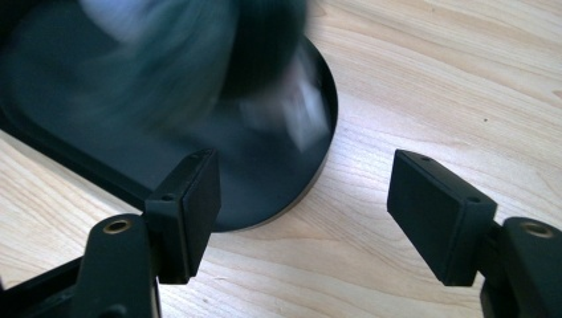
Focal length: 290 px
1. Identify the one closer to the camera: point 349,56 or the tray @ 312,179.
The tray @ 312,179
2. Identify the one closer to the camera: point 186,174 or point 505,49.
Point 186,174
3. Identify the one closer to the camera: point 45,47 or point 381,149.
Point 381,149
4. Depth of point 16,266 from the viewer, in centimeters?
About 19.8 cm
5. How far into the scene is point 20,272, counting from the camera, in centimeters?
About 19.6 cm
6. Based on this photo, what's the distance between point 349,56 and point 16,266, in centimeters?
About 28.1 cm
